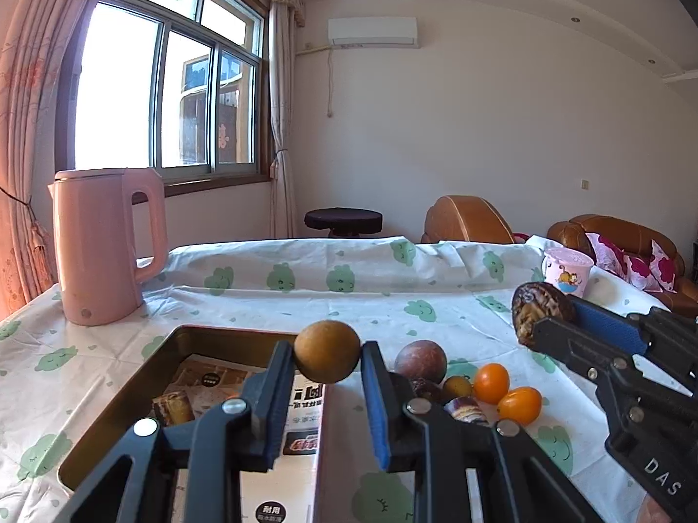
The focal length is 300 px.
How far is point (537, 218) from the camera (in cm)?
217.8
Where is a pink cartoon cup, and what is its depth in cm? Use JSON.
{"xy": [566, 268], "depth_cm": 37.9}
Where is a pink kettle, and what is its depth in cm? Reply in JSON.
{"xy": [101, 274], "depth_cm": 32.0}
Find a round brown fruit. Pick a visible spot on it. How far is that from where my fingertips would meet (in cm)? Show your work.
Where the fingertips would meet: at (326, 352), depth: about 13.1 cm
Round brown fruit: at (325, 347), depth: about 11.0 cm
Forward = object depth - fingertip depth = 11.0 - 13.1 = -2.1 cm
Right of the fingertips: about 0.0 cm
Down from the fingertips: about -0.8 cm
Distance = sqrt(forward^2 + right^2 + down^2) = sqrt((-2.1)^2 + 0.0^2 + (-0.8)^2) = 2.2 cm
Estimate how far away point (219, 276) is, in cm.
44.5
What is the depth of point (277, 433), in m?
0.078
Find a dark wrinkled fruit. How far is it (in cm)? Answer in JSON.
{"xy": [534, 301], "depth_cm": 12.3}
